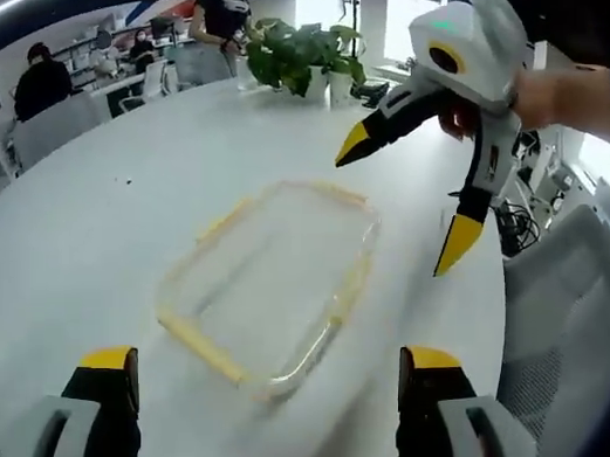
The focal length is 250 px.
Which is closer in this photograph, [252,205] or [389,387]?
[389,387]

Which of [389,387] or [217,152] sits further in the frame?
[217,152]

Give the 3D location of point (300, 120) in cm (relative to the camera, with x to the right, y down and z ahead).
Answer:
(-0.8, -26.5, 57.2)

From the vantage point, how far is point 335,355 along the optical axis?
187 millimetres

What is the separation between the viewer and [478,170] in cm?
14.1

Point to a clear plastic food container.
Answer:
(272, 285)

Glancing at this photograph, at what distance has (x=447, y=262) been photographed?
0.158m

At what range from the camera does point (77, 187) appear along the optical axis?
345 millimetres

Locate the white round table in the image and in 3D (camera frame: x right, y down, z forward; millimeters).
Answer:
[89,221], at (-331, -14, 276)

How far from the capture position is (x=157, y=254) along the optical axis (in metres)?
0.247

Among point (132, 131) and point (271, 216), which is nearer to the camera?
point (271, 216)

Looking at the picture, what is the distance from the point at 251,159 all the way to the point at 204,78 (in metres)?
1.368

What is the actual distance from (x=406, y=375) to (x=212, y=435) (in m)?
0.151

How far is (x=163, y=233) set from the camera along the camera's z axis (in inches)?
10.70

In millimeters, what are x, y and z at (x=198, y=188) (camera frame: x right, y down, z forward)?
(-157, -60, 342)

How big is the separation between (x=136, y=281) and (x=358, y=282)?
0.237 m

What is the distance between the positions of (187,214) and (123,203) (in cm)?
12.9

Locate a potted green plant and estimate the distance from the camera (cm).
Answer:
[294, 57], 57.0 cm

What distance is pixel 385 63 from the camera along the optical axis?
417.2cm

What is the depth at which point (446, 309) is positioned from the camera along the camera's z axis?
8.81 inches
